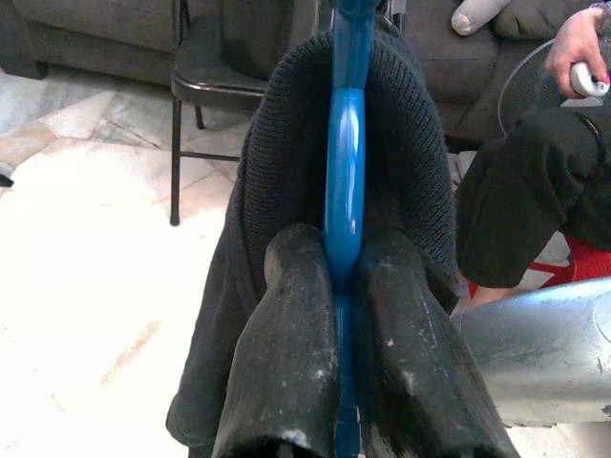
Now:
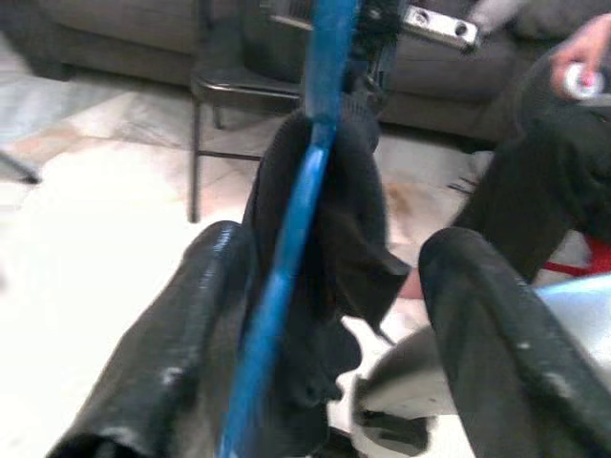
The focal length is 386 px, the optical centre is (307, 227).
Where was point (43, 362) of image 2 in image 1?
[15, 373]
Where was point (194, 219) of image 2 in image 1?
[176, 221]
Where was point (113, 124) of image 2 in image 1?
[91, 124]
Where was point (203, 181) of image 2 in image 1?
[185, 182]
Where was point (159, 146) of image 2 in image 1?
[140, 147]
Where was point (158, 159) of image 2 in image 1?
[139, 160]
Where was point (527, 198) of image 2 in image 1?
[511, 199]
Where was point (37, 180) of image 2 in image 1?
[12, 182]
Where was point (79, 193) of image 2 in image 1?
[55, 195]
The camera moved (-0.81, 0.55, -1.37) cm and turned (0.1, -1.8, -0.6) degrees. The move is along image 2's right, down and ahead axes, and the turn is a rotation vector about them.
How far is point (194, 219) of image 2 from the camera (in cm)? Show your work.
Match in image 1: (176, 221)
Lens distortion: small
With the camera's turn undone = (176, 221) rotated by (-0.1, 1.8, 0.6) degrees = (189, 220)
Shift in x = 189 − 194 = -5 px, too small to triangulate
Depth by eye ≈ 98.1 cm
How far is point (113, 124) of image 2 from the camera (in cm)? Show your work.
Match in image 1: (91, 124)
Lens distortion: small
With the camera's turn undone = (91, 124) rotated by (-0.1, 1.8, 0.6) degrees = (108, 124)
Shift in x = 108 − 113 = -5 px, too small to triangulate
Depth by eye ≈ 116.6 cm
